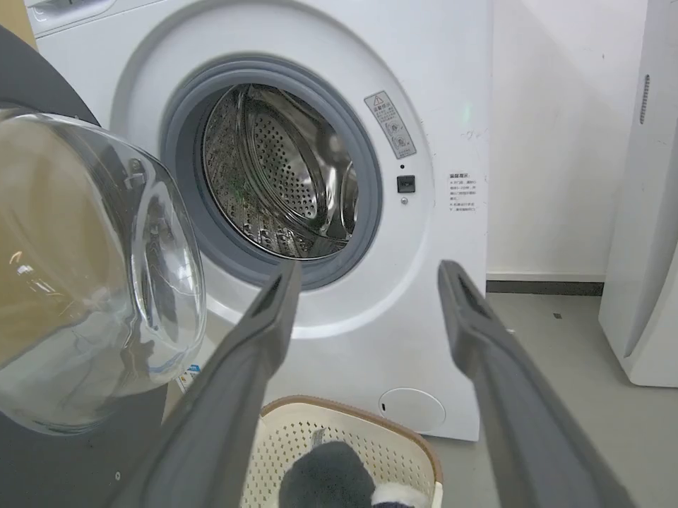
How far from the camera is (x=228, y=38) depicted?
0.420 meters

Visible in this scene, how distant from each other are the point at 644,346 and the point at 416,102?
62.4 centimetres

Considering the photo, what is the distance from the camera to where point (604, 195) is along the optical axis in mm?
781

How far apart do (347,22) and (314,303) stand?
15.11 inches

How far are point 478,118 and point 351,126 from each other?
0.482 ft

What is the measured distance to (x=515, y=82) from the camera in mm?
747

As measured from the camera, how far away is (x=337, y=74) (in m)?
0.399

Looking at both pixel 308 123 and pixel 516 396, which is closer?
pixel 516 396

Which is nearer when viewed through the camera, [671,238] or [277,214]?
[671,238]

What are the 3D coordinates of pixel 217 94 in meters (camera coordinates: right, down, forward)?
(-0.161, -0.215, 0.471)

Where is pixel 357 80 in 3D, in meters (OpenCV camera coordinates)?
(0.022, -0.200, 0.394)

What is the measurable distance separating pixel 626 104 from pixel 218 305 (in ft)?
3.067

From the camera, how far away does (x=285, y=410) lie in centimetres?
57.2

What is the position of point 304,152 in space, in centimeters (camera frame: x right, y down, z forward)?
(-8.2, -25.1, 85.3)

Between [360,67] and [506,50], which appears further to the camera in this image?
[506,50]

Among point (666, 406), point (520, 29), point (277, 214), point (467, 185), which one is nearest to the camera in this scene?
point (467, 185)

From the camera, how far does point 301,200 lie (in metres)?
0.917

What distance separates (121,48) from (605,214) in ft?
3.327

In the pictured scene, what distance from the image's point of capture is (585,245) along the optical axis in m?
0.846

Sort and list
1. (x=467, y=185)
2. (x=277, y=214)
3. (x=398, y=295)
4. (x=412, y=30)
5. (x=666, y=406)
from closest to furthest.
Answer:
(x=412, y=30), (x=467, y=185), (x=398, y=295), (x=666, y=406), (x=277, y=214)

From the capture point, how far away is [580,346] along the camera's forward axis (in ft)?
2.482

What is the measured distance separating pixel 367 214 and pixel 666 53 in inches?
19.89

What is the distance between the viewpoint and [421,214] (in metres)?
0.440
